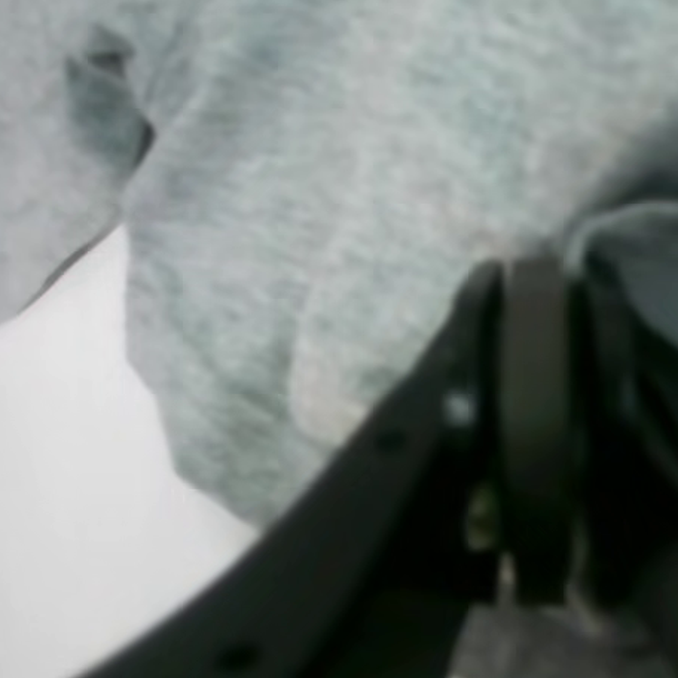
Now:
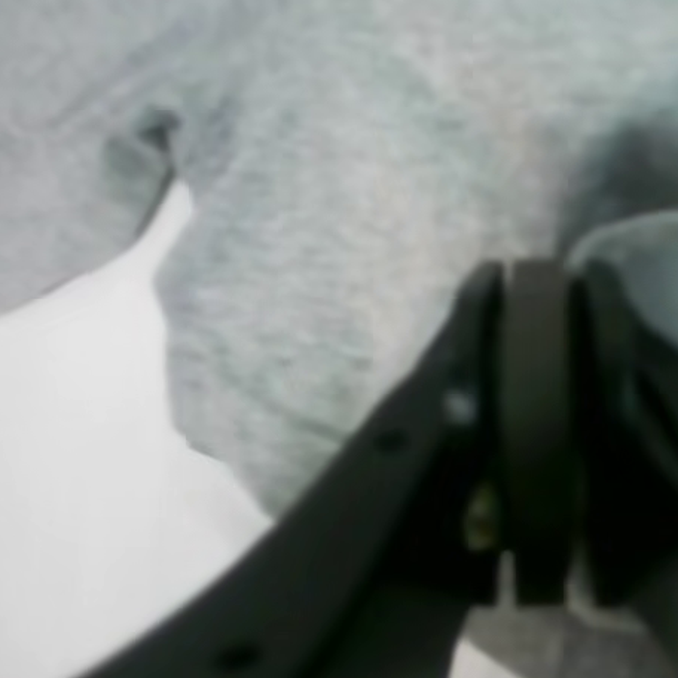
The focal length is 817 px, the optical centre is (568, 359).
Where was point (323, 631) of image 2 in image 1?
on the gripper
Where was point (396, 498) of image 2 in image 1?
on the gripper
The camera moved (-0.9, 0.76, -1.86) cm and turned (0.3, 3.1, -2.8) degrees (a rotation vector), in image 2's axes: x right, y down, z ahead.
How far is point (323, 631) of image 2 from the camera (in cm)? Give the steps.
Match in image 1: it moves with the camera, so can't triangulate
Estimated depth ≈ 6.0 cm
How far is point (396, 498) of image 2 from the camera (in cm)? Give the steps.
Match in image 1: it moves with the camera, so can't triangulate
Estimated depth ≈ 7.5 cm
